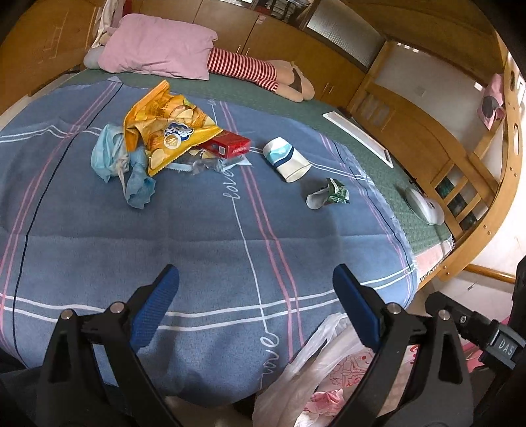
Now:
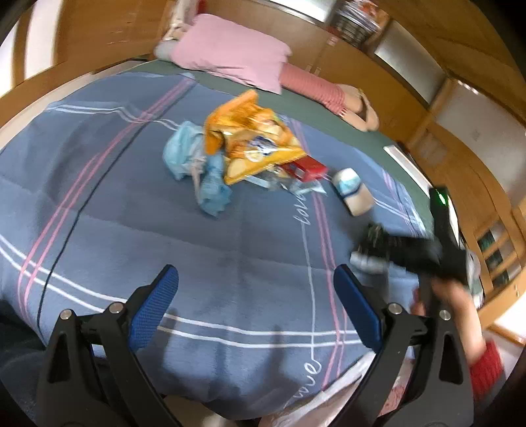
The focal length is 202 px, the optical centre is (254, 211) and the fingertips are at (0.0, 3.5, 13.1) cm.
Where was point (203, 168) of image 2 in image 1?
[127, 166]
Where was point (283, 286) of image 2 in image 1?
[219, 264]
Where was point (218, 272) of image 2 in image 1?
[152, 261]
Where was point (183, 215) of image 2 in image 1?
[114, 215]
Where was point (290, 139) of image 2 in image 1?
[204, 119]
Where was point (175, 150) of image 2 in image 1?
[100, 155]
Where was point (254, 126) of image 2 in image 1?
[167, 114]
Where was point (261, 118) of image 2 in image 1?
[172, 105]
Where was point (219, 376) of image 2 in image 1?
[175, 364]
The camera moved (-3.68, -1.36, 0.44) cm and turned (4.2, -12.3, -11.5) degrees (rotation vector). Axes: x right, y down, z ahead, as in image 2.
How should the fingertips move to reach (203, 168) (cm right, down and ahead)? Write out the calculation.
Match in image 1: (127, 166)
Lens distortion: too large to triangulate
Depth by eye ≈ 26.2 cm
Right of the camera ≈ -7.0 cm
Down from the camera ≈ -5.8 cm
From the fingertips = (right, down, depth) - fingertips = (-7.0, -5.8, 26.2) - (0.0, 3.5, 13.1) = (-7.0, -9.3, 13.1) cm
Would closing now pinch that exact spot? no
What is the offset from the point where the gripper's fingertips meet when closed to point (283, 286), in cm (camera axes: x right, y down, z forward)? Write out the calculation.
Match in image 1: (219, 264)
Lens distortion: too large to triangulate
Depth by eye ≈ 20.8 cm
Right of the camera ≈ 3.1 cm
Down from the camera ≈ 8.2 cm
From the fingertips = (right, down, depth) - fingertips = (3.1, 8.2, 20.8) - (0.0, 3.5, 13.1) = (3.1, 4.7, 7.7) cm
Would closing now pinch that exact spot? no
